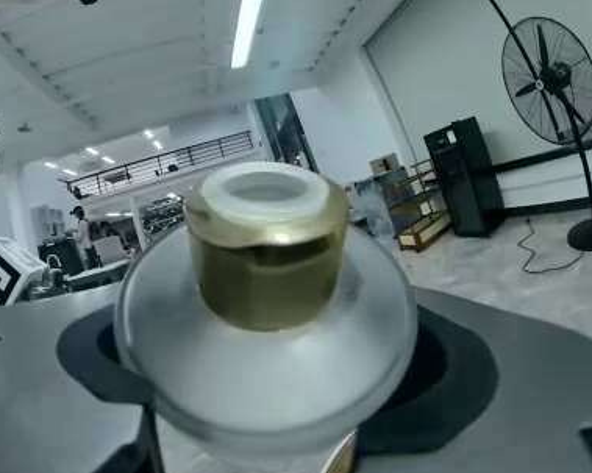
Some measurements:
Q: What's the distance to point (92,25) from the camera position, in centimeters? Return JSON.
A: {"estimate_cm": 106.8}
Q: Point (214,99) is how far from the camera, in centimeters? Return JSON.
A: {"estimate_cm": 320.9}
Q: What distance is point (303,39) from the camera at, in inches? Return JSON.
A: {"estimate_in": 100.5}
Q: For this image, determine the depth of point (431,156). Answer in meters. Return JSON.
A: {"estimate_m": 2.104}
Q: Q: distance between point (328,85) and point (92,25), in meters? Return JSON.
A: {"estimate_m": 3.605}
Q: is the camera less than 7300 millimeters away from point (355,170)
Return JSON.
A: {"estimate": true}
